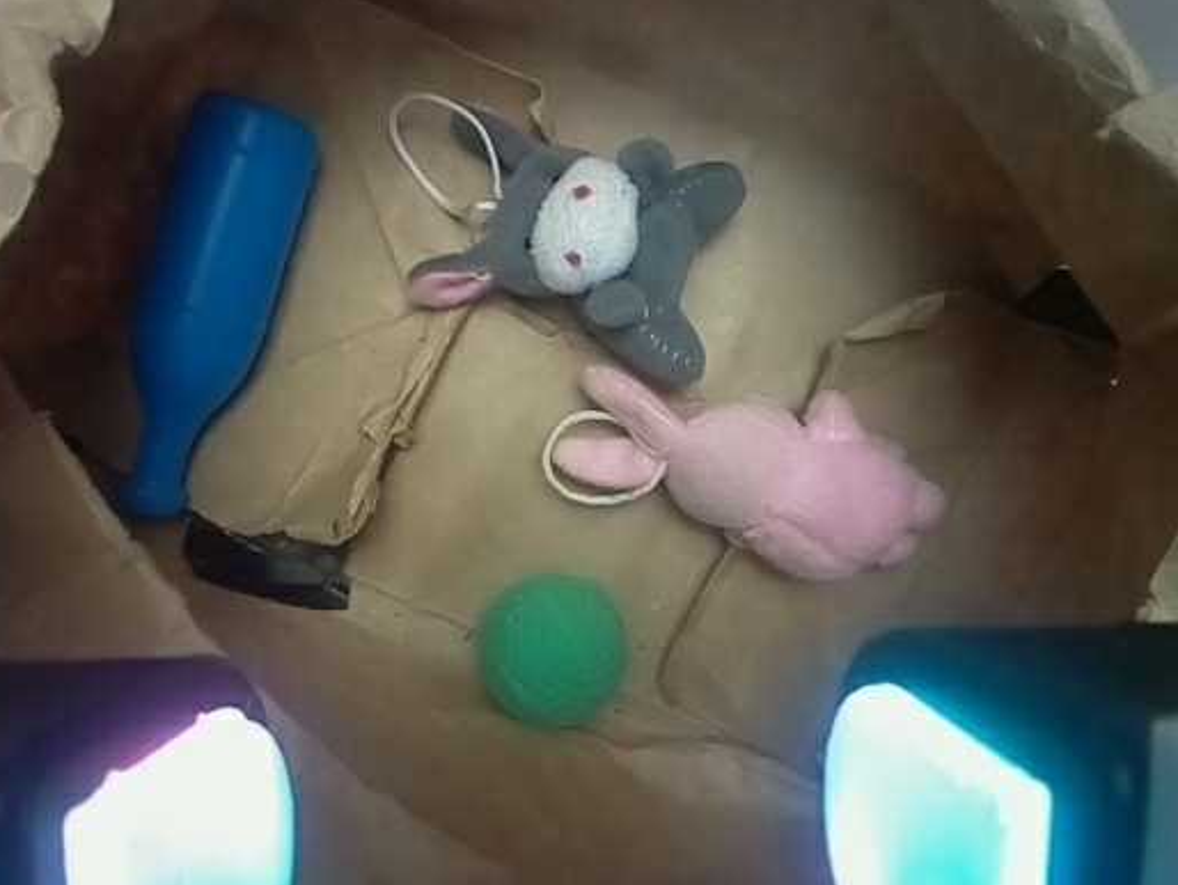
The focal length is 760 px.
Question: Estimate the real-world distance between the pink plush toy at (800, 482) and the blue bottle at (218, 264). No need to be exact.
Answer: 16 cm

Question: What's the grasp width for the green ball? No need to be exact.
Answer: 4 cm

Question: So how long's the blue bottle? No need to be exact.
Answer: 11 cm

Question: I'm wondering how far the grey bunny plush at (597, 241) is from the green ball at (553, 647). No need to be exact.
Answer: 10 cm

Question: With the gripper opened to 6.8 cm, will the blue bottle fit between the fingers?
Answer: yes

